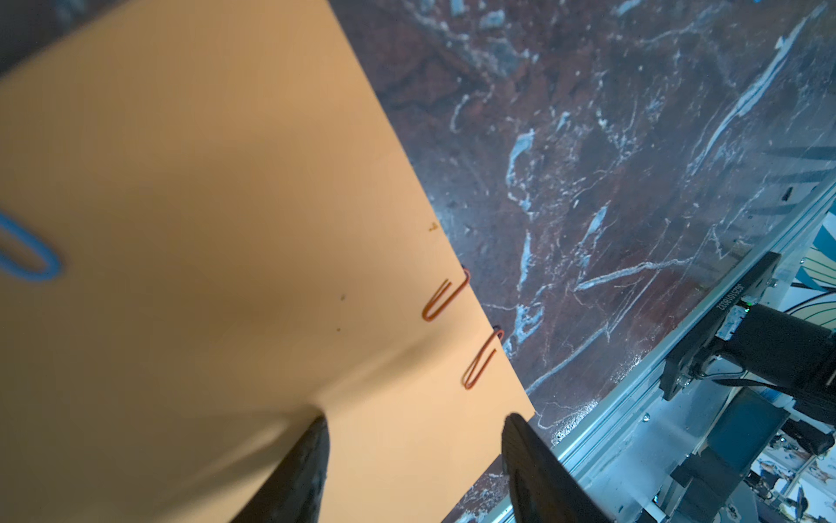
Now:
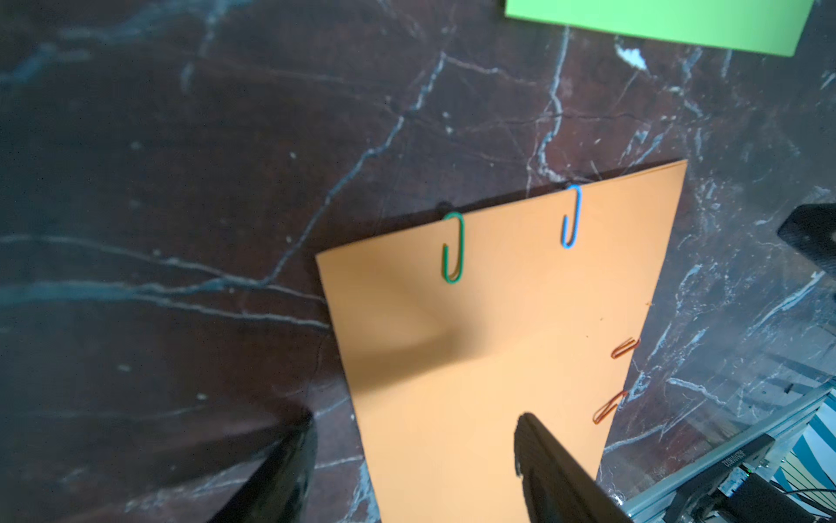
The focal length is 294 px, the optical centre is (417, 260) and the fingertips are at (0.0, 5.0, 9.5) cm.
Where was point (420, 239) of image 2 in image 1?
out of view
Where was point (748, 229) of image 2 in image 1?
[605, 29]
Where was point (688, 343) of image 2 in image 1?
[583, 236]
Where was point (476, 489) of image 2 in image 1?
out of view
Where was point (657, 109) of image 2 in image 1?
out of view
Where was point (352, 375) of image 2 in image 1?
out of view
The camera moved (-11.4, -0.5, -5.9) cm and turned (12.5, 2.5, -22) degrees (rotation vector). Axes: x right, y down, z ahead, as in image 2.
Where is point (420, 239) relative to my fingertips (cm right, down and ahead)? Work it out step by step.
Match in image 1: out of view, so can't triangulate
Depth by eye: about 8.5 cm
Right of the camera = (x - centre x) * depth / focal length = (420 - 417) * 8.5 / 294 = 0.1 cm
Down from the camera = (y - centre y) * depth / focal length = (239 - 260) * 8.5 / 294 = -0.6 cm
Offset = (right, down, depth) - fingertips = (0.1, -0.6, 8.5) - (0.0, 5.0, 9.5) = (0.1, -5.6, -1.0) cm
Would the fingertips close on that exact spot? no
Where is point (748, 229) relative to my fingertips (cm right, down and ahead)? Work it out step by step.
Match in image 1: (605, 29)
Lens distortion: small
Corrected for the turn = (605, 29) rotated by (-12.5, -2.5, 22) degrees = (621, 192)
Disparity in x = 621 - 748 = -127 px
Pixels from centre = 621 - 417 = 204 px
Depth = (focal length * move right - pixels from centre * move ahead) / disparity = (294 * (-11.4) - 204 * (-5.9)) / (-127) = (-3351.6 - (-1203.6)) / (-127) = -2148 / (-127) = 16.9 cm
Right of the camera = (x - centre x) * depth / focal length = (748 - 417) * 16.9 / 294 = 19.0 cm
Down from the camera = (y - centre y) * depth / focal length = (229 - 260) * 16.9 / 294 = -1.8 cm
Offset = (right, down, depth) - fingertips = (19.0, -1.8, 16.9) - (0.0, 5.0, 9.5) = (19.0, -6.8, 7.4) cm
Would the fingertips close on that exact spot? no
